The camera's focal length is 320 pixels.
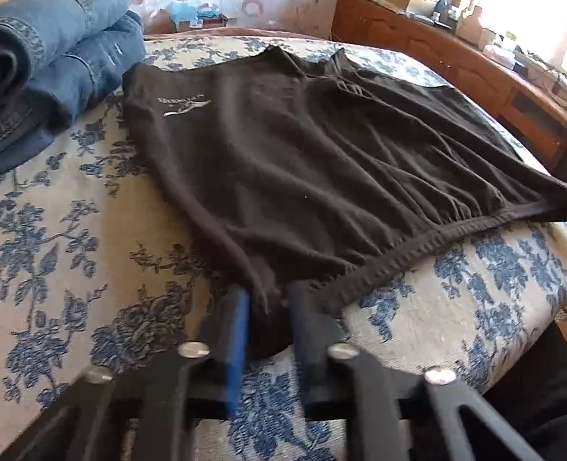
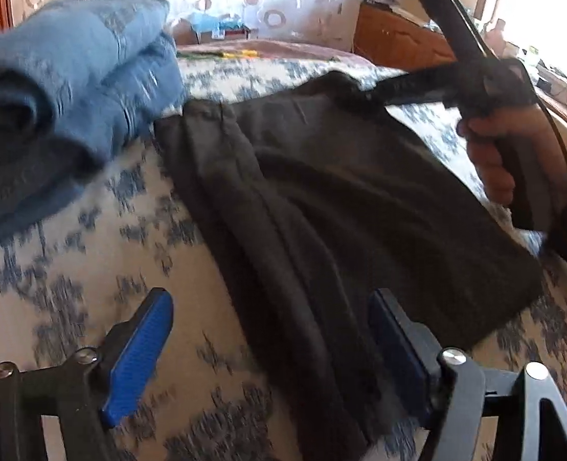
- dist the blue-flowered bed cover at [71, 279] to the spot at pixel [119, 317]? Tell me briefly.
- About 3.9 cm apart.
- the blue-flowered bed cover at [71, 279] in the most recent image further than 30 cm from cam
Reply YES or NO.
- NO
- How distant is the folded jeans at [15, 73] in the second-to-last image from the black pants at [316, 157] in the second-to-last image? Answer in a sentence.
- The distance is about 20.2 cm.
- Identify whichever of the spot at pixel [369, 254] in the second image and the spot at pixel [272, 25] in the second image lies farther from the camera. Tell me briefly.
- Probably the spot at pixel [272, 25] in the second image.
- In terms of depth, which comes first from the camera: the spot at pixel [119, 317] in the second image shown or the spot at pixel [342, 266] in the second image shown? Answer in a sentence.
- It looks like the spot at pixel [119, 317] in the second image shown is nearer.
